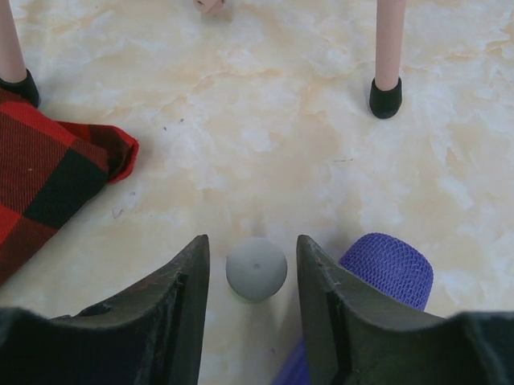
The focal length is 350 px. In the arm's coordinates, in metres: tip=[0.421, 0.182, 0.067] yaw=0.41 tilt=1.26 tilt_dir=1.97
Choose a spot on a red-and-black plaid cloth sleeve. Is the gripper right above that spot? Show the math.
Red-and-black plaid cloth sleeve: pixel (18, 166)
Going straight down, the gripper lands at: (251, 264)
Error right in the picture: about -0.111 m
Error up in the picture: about 0.036 m
Picture right, in the arm's axes = (cos(yaw), sin(yaw)) = (cos(0.41), sin(0.41)) = (0.917, 0.399)
Picture up, in the arm's axes = (-sin(yaw), cos(yaw)) = (-0.399, 0.917)
Move = error right * picture right + error up * picture up = -0.111 * (0.917, 0.399) + 0.036 * (-0.399, 0.917) = (-0.116, -0.011) m
Goal = tip + move = (0.421, 0.182) + (-0.116, -0.011) = (0.305, 0.171) m
Length of the move = sqrt((-0.116)^2 + (-0.011)^2) = 0.117 m
Lined up (within 0.02 m)? 0.117 >= 0.02, so no
